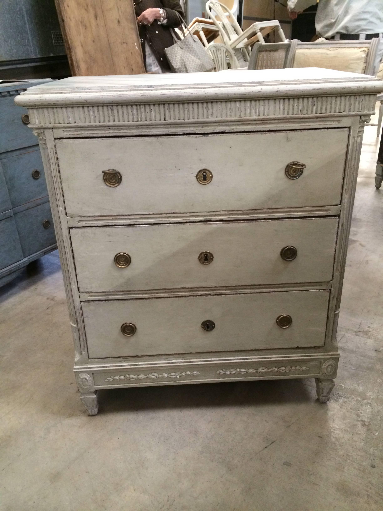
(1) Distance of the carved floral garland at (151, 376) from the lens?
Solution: ~179 cm
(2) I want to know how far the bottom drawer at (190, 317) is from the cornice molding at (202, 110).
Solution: ~58 cm
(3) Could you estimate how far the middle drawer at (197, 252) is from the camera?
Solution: ~166 cm
